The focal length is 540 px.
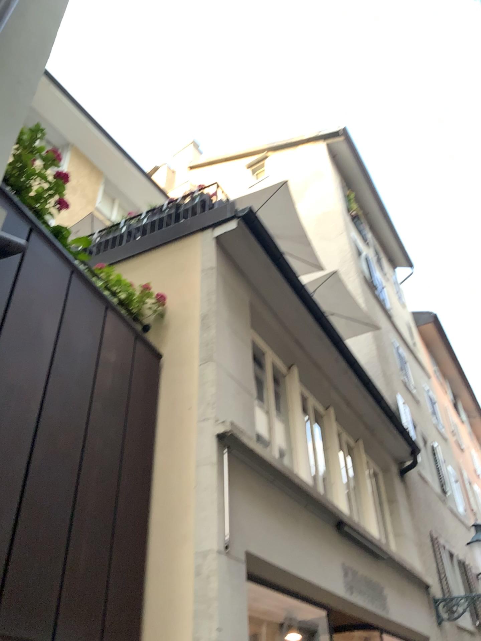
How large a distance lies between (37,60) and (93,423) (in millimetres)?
2390

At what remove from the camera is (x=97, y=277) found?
15.1 feet

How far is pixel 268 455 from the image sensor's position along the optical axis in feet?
15.2

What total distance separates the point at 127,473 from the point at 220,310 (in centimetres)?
171

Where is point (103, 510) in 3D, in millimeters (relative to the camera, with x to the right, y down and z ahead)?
(-877, 1213, 3395)

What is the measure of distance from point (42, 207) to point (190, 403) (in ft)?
5.97

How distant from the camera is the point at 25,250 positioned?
10.7ft

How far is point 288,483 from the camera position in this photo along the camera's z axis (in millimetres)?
4883

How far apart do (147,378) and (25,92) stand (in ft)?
7.40

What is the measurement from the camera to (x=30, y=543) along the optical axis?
272cm

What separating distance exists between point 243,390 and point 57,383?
195 centimetres

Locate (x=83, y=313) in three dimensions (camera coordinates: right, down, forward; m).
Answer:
(-1.10, -0.04, 3.73)

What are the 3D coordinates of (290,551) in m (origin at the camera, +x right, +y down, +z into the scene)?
(0.42, 1.97, 4.57)

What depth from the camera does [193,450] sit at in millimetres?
3994

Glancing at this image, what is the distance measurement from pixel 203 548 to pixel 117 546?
556mm

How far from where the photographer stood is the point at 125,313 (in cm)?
468

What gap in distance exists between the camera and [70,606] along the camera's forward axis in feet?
9.40

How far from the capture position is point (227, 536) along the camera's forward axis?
12.4 feet
